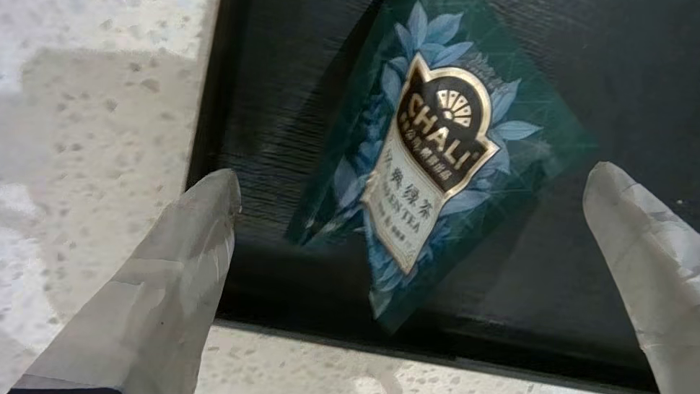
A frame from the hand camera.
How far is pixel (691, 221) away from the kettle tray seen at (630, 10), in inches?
About 3.1 in.

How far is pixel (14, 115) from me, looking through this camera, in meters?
Its depth is about 0.134 m.

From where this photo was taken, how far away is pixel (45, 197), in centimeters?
Maybe 14.3 cm.

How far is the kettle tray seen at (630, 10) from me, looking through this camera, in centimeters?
I'd say 13.3 cm.

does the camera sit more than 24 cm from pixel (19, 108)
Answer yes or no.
No.

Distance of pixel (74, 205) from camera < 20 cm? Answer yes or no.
Yes.

